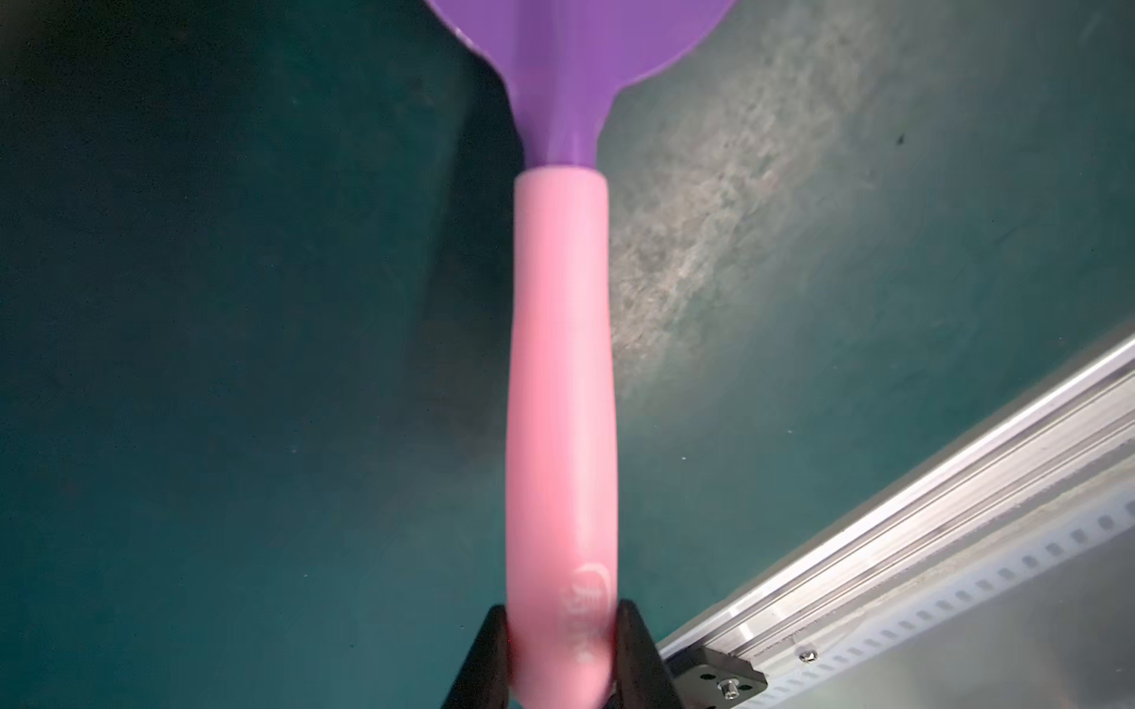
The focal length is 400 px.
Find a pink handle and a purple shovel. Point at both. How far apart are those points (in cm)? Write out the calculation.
Pink handle: at (541, 626), depth ≈ 7.2 cm
Purple shovel: at (565, 50), depth ≈ 7.0 cm
Gap in the image plane ≈ 9.6 cm
Depth gap = 7.2 - 7.0 = 0.2 cm
Total distance = sqrt(gap in the image plane^2 + depth gap^2) = sqrt(9.6^2 + 0.2^2) = 9.6 cm
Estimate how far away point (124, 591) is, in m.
0.160
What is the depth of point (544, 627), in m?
0.072
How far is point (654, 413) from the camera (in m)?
0.136
